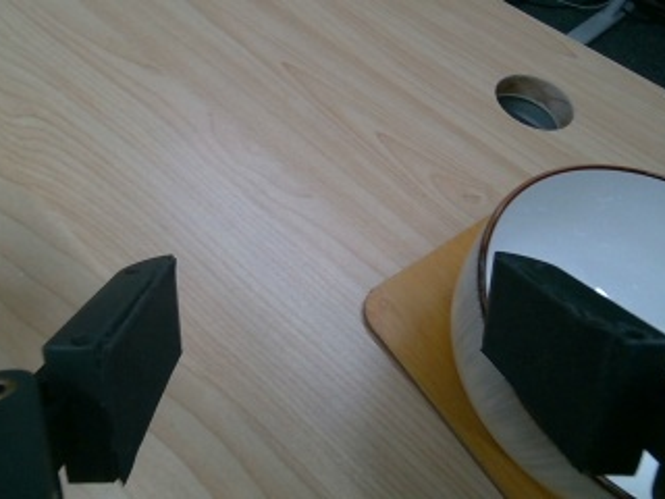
Please estimate how far the small bowl at pixel (605, 223) lies from the surface at (549, 73). about 17.2 centimeters
How much distance lies between the orange mat at pixel (414, 317) and the surface at (491, 204), point to point? about 8.5 centimeters
farther from camera: the small bowl at pixel (605, 223) than the surface at (142, 159)? no
What's the z-distance of the orange mat at pixel (414, 317) from the camera? about 19.8 centimeters
How far away from the viewer does the surface at (96, 443) sit? about 6.4 centimeters
How far from the camera would you say the surface at (524, 213) is? about 16.8 centimeters
Does the camera see the surface at (61, 435) from a shorter distance than the surface at (458, 34)? yes
depth from camera for the surface at (491, 204) about 24.4 centimeters
